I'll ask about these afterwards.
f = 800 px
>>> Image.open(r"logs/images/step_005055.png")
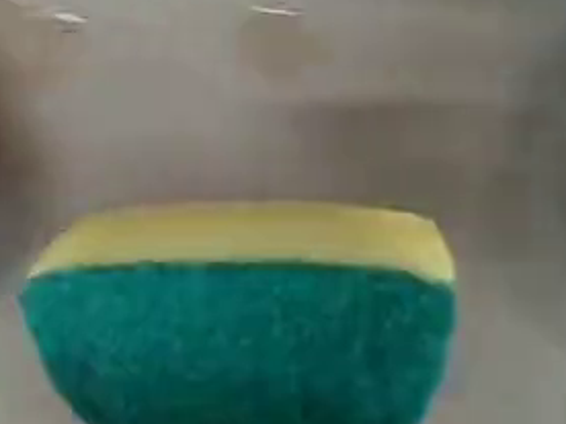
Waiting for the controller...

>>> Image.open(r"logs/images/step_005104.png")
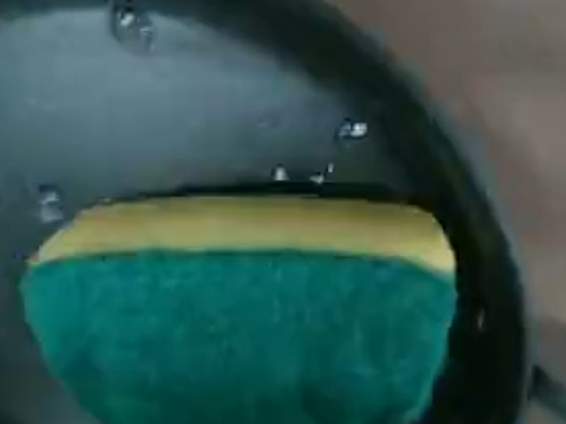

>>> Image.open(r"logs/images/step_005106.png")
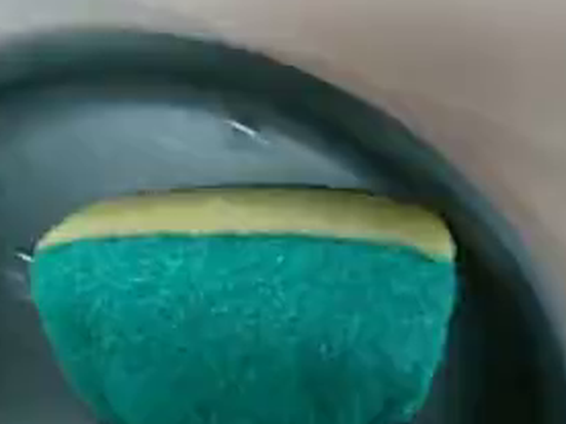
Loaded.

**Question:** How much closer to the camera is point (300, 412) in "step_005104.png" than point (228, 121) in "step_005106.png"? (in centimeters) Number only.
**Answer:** 2.8

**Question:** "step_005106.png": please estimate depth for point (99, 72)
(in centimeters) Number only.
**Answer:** 14.2

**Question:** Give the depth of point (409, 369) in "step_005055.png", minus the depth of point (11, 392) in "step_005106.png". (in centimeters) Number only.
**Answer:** -6.2

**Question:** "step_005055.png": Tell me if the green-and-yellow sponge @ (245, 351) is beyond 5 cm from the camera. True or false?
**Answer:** true

